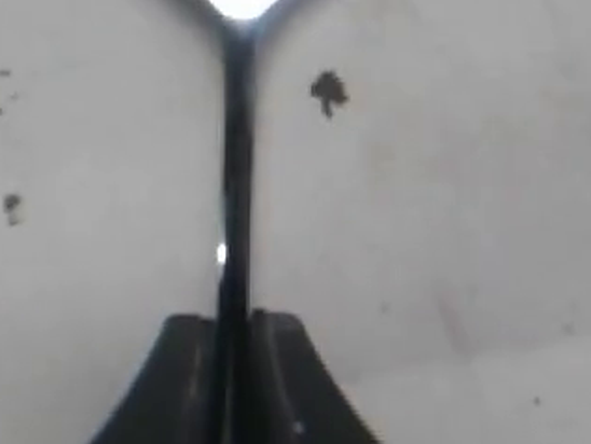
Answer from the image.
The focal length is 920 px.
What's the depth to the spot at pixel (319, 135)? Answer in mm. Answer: 120mm
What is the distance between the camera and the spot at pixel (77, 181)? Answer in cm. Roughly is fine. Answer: 12cm
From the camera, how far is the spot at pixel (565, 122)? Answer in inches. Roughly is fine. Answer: 5in
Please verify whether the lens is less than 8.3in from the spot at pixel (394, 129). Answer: yes
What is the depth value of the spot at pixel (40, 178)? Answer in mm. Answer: 122mm
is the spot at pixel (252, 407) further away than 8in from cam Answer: no
